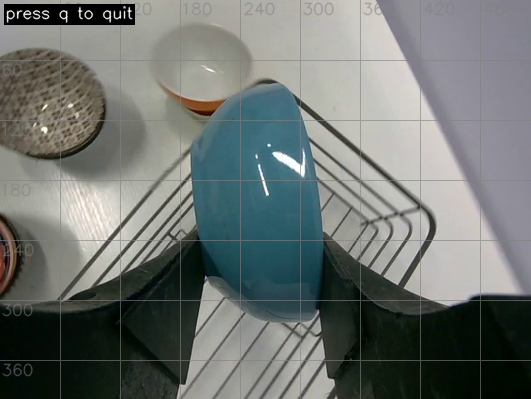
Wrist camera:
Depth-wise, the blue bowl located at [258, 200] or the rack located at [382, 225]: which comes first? the blue bowl
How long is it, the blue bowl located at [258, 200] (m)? about 0.098 meters
